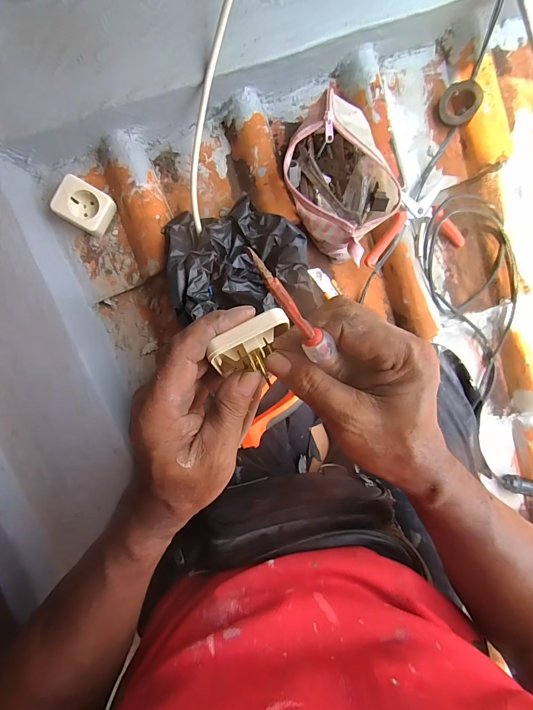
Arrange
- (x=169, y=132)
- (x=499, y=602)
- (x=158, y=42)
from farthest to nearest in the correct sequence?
(x=169, y=132), (x=158, y=42), (x=499, y=602)

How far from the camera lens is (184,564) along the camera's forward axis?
0.341 metres

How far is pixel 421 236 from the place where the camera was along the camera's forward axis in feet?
1.735

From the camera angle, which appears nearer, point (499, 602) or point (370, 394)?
point (370, 394)

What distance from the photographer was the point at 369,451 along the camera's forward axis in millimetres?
204

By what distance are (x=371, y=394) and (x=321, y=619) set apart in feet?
0.537

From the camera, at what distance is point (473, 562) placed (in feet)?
0.834

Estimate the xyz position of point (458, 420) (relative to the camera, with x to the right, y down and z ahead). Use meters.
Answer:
(0.250, 0.085, 0.436)

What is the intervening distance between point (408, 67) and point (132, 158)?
1.471 ft

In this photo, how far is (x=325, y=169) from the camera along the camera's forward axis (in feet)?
1.641

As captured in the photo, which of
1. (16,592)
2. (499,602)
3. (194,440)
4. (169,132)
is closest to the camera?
(194,440)

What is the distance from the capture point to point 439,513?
231mm

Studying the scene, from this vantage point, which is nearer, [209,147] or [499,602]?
[499,602]

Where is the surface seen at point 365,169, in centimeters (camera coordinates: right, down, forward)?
(13.8, -25.9, 46.7)

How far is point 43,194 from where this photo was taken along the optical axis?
476mm

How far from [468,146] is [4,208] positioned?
677 millimetres

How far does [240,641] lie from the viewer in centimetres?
22.4

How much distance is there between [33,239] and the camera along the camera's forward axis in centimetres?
43.4

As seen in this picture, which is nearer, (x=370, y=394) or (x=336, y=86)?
(x=370, y=394)

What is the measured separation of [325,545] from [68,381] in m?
0.367

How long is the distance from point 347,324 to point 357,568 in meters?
0.206

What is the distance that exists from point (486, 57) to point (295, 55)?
0.977ft

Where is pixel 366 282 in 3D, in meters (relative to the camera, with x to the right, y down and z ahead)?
(0.167, -0.121, 0.560)
